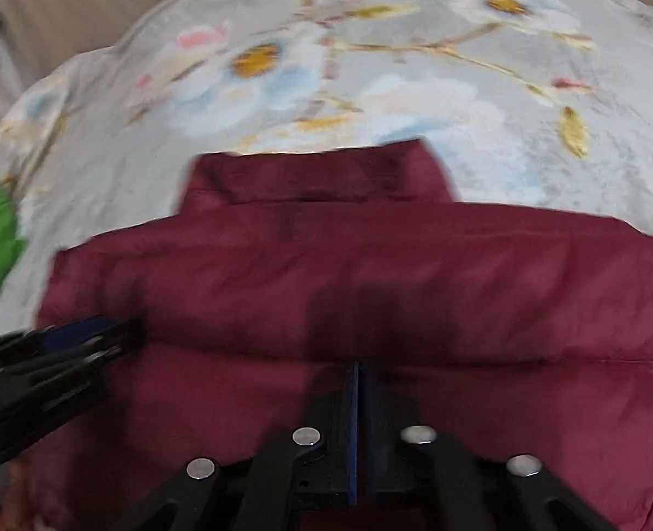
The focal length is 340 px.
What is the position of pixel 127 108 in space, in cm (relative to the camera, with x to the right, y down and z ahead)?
(-32.2, -25.3, 43.5)

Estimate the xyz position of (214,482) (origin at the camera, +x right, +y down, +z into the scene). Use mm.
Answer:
(-27, 48, 63)

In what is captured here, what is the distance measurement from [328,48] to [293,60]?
0.133 feet

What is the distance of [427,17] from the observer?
0.285 metres

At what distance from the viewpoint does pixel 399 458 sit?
0.239 feet

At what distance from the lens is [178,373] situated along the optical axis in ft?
0.494

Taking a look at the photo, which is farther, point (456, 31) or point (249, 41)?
point (249, 41)

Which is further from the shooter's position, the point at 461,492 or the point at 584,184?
the point at 584,184

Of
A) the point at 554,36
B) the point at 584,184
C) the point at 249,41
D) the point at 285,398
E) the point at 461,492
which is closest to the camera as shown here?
the point at 461,492

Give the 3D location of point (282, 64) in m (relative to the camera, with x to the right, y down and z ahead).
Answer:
(-0.055, -0.227, 0.334)

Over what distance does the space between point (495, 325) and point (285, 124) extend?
25.6 cm

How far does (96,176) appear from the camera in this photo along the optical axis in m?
0.398

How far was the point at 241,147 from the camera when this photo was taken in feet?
0.978

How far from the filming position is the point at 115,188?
1.171 ft

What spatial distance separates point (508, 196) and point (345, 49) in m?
0.235

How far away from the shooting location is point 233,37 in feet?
1.377

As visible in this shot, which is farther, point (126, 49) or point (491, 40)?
point (126, 49)

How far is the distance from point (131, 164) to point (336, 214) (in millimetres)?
336

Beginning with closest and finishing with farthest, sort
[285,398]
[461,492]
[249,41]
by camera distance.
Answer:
[461,492]
[285,398]
[249,41]

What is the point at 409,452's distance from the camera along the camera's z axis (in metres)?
0.072

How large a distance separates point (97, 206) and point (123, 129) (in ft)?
0.474

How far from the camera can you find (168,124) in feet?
1.227
